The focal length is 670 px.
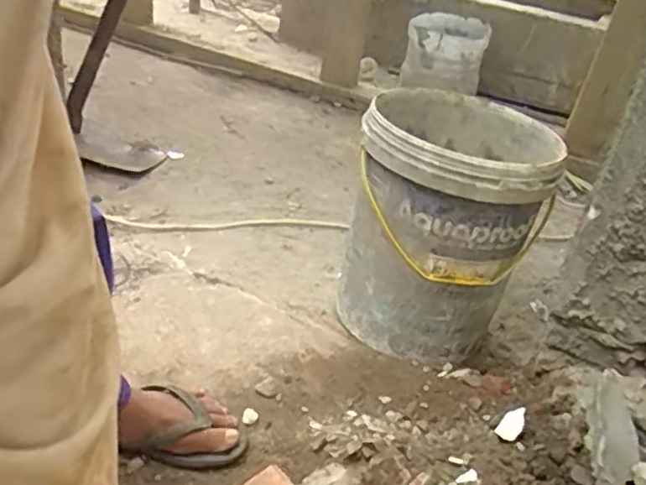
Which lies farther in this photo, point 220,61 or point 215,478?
point 220,61

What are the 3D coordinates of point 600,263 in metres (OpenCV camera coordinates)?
(0.365, 0.028, 0.886)

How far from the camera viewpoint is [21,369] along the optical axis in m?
0.27

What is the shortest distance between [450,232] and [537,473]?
33.4 centimetres

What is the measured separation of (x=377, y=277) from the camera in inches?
40.44

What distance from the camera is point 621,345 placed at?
0.92 metres

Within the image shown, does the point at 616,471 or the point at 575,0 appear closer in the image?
the point at 616,471

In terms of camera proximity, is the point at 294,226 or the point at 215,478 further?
the point at 294,226

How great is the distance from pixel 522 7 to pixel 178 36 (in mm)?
1102

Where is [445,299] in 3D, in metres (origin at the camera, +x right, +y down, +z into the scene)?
(0.184, 0.085, 1.009)

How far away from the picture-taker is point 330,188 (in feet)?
5.08

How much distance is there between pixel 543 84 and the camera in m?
2.20

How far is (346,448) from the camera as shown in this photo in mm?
879

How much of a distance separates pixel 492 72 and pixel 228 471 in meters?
1.69

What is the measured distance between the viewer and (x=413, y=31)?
6.412ft

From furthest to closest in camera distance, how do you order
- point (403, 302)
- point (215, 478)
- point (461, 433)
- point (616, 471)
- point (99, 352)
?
1. point (403, 302)
2. point (461, 433)
3. point (215, 478)
4. point (616, 471)
5. point (99, 352)

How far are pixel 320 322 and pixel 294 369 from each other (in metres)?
0.14

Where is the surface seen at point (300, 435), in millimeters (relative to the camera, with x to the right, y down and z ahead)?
(-30, 262, 917)

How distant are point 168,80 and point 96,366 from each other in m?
1.74

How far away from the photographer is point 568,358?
972 mm

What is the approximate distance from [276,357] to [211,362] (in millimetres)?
98

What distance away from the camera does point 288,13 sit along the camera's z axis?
2.41 m

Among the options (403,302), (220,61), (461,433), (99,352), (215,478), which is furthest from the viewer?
(220,61)
